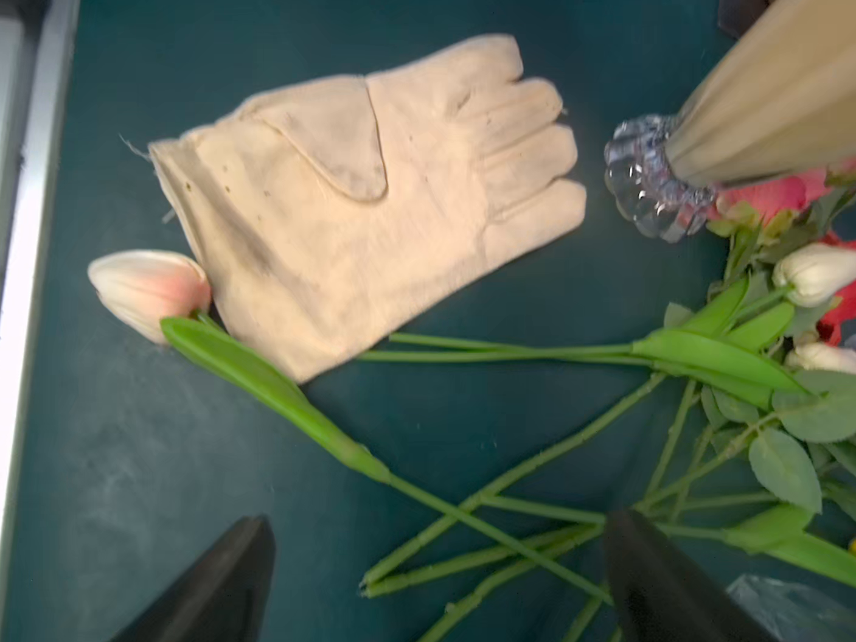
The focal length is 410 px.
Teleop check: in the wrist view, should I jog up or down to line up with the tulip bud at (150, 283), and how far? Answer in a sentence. Looking through the wrist camera, the vertical separation between the gripper's forward line and the tulip bud at (150, 283) is 1.7 cm up.
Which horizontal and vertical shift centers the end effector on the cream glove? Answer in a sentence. Lining the jaws up with the cream glove requires a translation of 4.3 cm left and 4.0 cm up.
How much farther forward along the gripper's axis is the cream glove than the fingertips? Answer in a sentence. The cream glove lies ahead of the gripper tips, along the gripper axis, by 18.1 cm.
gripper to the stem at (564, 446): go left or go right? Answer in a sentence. For alignment with the stem at (564, 446), the direction of travel is right.
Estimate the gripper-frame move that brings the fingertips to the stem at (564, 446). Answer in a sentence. The TCP reaches the stem at (564, 446) after a tool-frame translation of 8.2 cm right, 9.2 cm down and 12.9 cm forward.
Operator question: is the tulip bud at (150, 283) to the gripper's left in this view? Yes
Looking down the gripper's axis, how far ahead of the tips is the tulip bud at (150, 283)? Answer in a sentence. The approach depth from the fingertips to the tulip bud at (150, 283) is about 10.6 cm.
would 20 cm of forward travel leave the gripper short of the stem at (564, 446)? No
